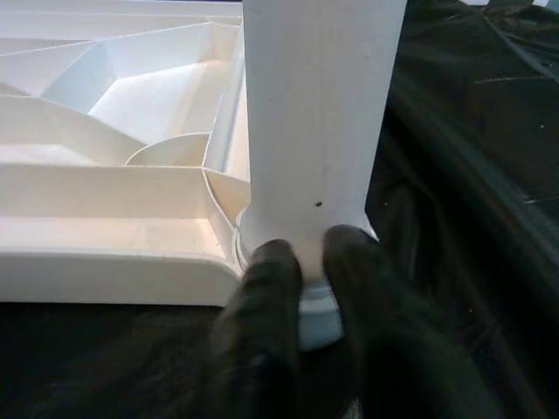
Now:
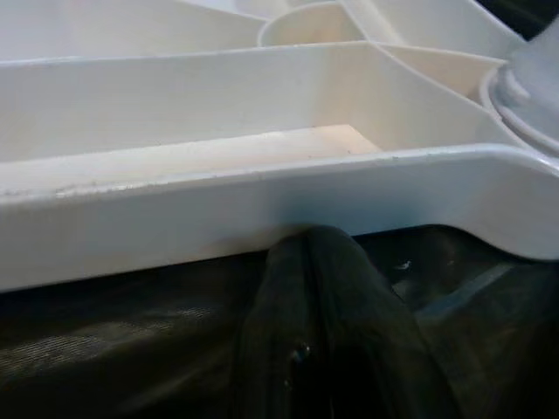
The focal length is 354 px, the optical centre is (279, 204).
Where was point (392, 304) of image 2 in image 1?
on the gripper
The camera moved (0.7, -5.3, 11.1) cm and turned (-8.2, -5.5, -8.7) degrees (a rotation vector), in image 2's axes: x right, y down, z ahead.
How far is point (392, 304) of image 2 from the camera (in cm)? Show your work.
In image 1: it moves with the camera, so can't triangulate
Depth ≈ 6.1 cm
